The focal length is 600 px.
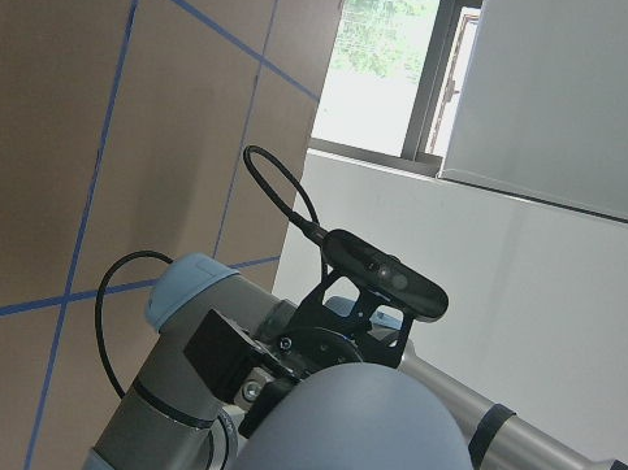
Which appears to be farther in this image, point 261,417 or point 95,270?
point 95,270

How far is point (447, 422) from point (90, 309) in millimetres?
611

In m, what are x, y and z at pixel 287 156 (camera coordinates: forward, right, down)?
(1.331, -0.058, -0.175)

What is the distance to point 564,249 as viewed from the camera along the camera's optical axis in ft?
7.226

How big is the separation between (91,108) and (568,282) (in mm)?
1945

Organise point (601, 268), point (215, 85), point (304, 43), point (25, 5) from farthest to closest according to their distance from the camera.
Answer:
1. point (601, 268)
2. point (304, 43)
3. point (215, 85)
4. point (25, 5)

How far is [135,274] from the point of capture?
0.865 metres

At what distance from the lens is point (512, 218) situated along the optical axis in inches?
89.01

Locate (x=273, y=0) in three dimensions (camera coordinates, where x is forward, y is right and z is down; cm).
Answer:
(104.9, -7.1, -41.4)

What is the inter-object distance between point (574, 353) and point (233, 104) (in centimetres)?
172.3

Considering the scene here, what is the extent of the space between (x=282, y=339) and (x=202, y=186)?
0.613 m

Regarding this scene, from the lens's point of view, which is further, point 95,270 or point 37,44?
point 95,270

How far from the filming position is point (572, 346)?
7.214ft

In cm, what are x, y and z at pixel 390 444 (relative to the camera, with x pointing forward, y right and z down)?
(24.6, 3.1, 8.4)

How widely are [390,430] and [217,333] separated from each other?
18.3cm

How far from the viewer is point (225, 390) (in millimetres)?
390

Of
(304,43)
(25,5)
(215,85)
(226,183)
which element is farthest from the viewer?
(304,43)

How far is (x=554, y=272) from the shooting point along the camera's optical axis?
221.3cm

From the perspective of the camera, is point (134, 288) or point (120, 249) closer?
point (120, 249)

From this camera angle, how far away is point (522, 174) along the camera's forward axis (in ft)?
7.631

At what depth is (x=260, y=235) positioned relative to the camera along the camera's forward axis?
1.312 metres

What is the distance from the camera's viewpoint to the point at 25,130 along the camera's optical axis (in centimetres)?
59.0

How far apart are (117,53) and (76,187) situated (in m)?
0.163
